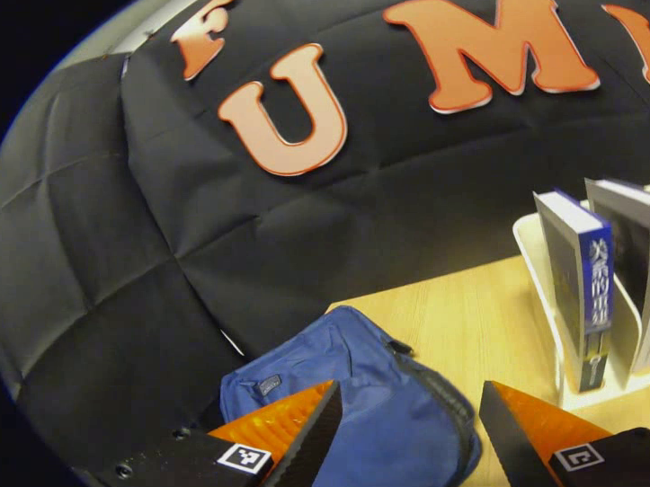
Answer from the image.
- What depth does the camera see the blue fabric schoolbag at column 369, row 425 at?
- 10.6 inches
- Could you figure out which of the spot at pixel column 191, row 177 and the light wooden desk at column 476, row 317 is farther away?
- the spot at pixel column 191, row 177
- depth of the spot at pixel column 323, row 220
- 27.4 inches
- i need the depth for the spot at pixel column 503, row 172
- 18.2 inches
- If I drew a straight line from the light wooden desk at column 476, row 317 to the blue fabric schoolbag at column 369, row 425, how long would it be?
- 12.1 inches
